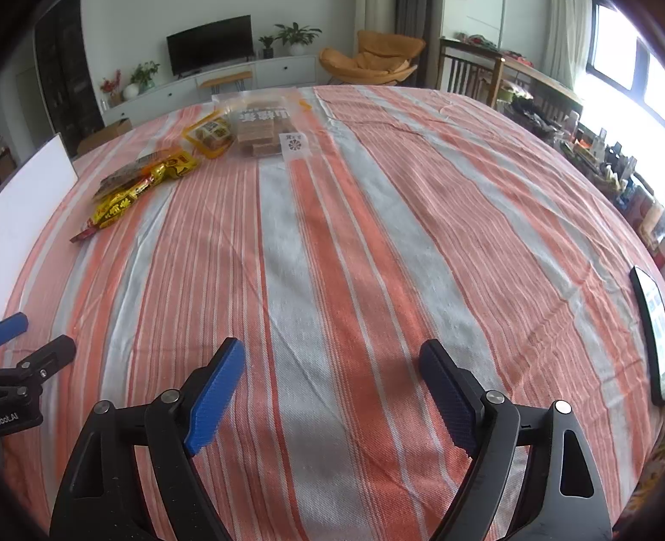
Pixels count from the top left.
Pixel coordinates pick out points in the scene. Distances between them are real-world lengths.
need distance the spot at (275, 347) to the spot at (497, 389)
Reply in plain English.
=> Measured point to point, the spot at (275, 347) and the spot at (497, 389) are 11.3 cm apart.
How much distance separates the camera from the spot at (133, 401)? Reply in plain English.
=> The spot at (133, 401) sits 9.6 cm from the camera.
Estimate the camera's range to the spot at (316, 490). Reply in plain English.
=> From the lens, the spot at (316, 490) is about 7.9 cm away.
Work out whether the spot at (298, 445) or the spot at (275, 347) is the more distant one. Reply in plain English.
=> Seen from the camera, of the spot at (298, 445) and the spot at (275, 347) the further one is the spot at (275, 347).
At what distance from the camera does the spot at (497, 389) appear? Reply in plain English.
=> The depth of the spot at (497, 389) is 10.2 cm.
